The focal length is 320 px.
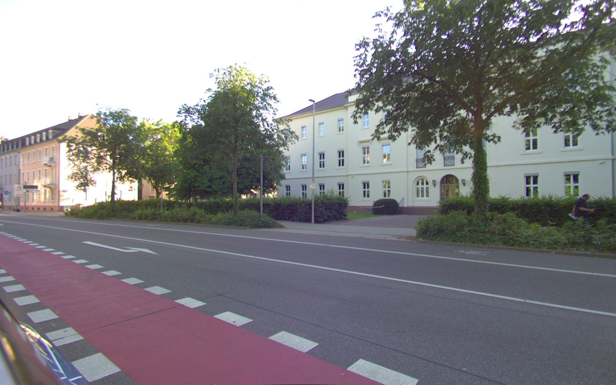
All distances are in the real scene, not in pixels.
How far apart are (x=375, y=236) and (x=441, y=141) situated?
4.86 meters

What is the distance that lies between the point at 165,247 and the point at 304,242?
15.7 feet

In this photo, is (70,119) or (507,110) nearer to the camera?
(507,110)

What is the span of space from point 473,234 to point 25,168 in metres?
75.3

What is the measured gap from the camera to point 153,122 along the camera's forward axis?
47.8 meters

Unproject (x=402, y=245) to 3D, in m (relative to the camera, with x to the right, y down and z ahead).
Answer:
(3.42, 1.83, 11.04)

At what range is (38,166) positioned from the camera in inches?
2201

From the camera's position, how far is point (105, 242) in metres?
11.5

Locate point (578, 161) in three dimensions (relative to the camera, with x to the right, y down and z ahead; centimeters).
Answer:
(2159, -231, 2511)

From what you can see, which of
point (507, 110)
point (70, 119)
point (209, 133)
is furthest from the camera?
point (70, 119)

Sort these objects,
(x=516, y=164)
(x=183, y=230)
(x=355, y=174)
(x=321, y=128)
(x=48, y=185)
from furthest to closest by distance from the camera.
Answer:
(x=48, y=185), (x=321, y=128), (x=355, y=174), (x=516, y=164), (x=183, y=230)

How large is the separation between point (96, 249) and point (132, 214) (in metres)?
23.1

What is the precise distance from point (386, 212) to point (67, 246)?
82.5 ft

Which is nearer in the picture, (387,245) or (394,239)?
(387,245)

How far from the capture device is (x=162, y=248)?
9.92 meters

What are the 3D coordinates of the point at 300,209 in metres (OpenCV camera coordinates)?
(-0.22, 1.31, 23.26)

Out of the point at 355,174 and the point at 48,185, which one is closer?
the point at 355,174

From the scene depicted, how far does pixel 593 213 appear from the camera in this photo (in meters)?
13.7

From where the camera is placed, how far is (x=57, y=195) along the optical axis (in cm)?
5089

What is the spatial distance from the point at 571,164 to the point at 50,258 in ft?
108

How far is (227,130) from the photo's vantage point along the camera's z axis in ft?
62.4

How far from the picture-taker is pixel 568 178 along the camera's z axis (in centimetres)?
2582

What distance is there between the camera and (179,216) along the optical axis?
73.8 feet
